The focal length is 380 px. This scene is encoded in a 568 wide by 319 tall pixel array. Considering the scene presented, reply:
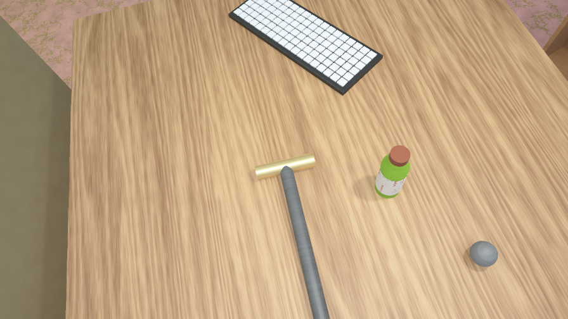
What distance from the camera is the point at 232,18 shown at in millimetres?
900

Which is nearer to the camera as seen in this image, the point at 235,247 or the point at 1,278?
the point at 235,247

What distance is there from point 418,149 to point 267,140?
0.942 feet

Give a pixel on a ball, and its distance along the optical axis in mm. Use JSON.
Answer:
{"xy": [484, 254], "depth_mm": 574}

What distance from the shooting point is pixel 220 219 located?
678mm

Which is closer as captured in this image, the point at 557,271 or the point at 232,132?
the point at 557,271

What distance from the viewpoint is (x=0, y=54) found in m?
0.879

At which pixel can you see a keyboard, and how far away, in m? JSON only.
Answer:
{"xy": [308, 41], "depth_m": 0.831}

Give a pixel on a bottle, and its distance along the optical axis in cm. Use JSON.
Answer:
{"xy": [393, 172], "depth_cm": 58.3}

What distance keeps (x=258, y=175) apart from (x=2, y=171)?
1.801ft

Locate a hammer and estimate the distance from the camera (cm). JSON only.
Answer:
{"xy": [299, 225], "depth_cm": 63.4}

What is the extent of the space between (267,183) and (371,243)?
0.698 feet

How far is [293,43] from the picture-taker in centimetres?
83.2

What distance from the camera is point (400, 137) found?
0.721 m

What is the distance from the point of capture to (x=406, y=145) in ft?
2.335

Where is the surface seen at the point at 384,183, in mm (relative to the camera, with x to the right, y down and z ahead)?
(166, 39, 621)

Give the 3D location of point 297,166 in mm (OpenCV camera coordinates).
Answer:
(25, 13, 689)

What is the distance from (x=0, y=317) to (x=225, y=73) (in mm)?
631

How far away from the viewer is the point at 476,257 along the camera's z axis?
1.907ft

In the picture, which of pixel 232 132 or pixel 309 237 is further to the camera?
pixel 232 132

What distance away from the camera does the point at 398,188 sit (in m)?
0.631
